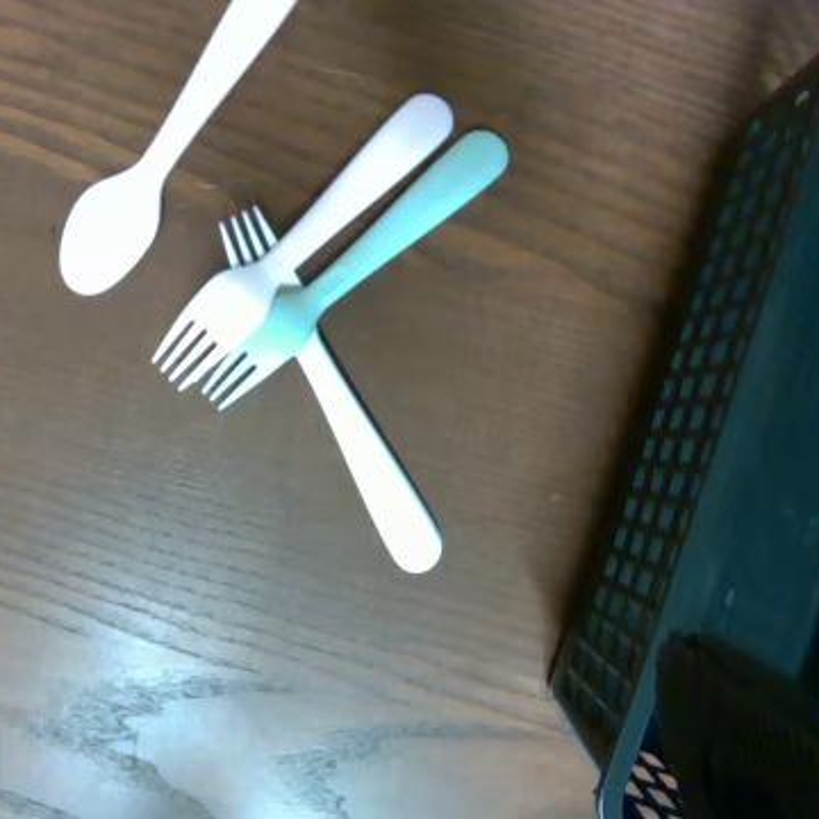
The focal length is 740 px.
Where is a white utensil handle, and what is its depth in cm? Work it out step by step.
Location: (394, 501)
Endpoints: (312, 338), (428, 570)
Size in pixels = sqrt((428 - 312)**2 + (570 - 338)**2) = 259 px
Real size ~ 10.7 cm
Depth = focal length * real size / size in pixels = 740 * 10.7 / 259 = 30.6 cm
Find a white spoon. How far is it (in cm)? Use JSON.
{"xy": [110, 228], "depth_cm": 29.5}
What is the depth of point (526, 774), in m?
0.309
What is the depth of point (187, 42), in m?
0.299
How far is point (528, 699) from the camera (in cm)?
30.9
